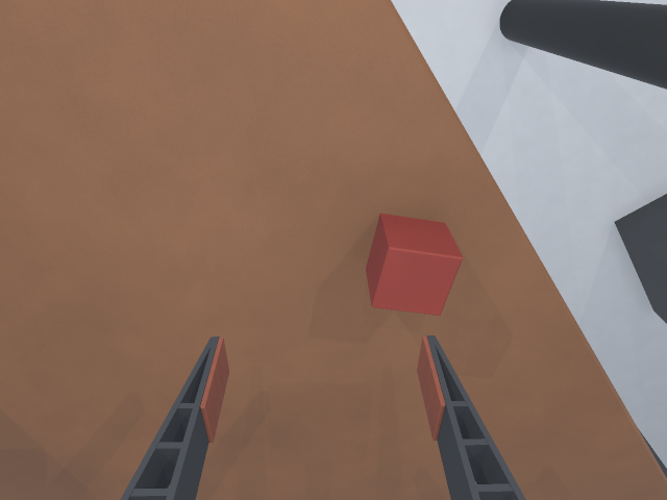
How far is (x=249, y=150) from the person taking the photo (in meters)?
0.17

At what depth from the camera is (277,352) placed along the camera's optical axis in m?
0.23

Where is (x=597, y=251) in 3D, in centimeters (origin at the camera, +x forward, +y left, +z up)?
(128.6, -77.7, -0.5)

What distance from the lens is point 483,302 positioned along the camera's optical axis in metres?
0.21

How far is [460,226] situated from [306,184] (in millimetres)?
70

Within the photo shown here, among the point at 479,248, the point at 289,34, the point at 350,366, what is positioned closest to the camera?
the point at 289,34

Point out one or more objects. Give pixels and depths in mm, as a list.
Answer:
- block (412,265): 167 mm

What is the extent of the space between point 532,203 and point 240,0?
1.20 meters

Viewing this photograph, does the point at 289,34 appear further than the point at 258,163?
No

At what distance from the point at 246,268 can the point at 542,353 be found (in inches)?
6.40

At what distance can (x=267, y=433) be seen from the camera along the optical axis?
0.26 meters

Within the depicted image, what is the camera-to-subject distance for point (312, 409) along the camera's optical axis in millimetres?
253

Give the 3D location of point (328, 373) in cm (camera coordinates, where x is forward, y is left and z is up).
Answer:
(23.8, 0.3, -6.7)

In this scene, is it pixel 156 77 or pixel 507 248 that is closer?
pixel 156 77

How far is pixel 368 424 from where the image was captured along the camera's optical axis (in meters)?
0.26

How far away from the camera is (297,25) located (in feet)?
0.49

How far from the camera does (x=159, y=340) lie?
222 millimetres

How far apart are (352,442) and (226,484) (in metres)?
0.09
